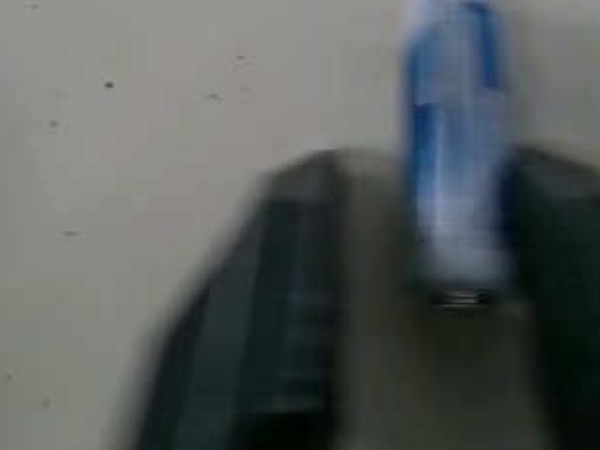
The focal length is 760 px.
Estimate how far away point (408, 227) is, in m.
0.10
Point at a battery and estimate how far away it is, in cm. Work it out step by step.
Pixel: (457, 86)
Edges: (404, 126), (511, 123)
Span in the image = sqrt((511 - 404)**2 + (126 - 123)**2) = 107 px
Real span ~ 1.4 cm
Distance = focal length * real span / span in the image = 760 * 1.4 / 107 = 9.9 cm
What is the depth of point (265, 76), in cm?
11.3
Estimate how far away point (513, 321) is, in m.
0.10
